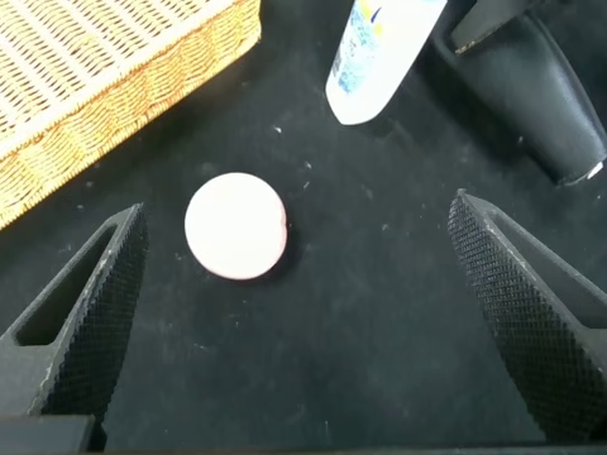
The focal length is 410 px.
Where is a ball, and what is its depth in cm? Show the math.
Position in the image: (235, 225)
Opposite edges: (235, 172), (235, 279)
Size in the image = 279 - 172 = 107 px
Physical size ~ 6.8 cm
Depth = focal length * physical size / size in the image = 410 * 6.8 / 107 = 26.1 cm
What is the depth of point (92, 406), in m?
0.080
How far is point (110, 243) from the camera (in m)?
0.098
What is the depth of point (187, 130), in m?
0.314
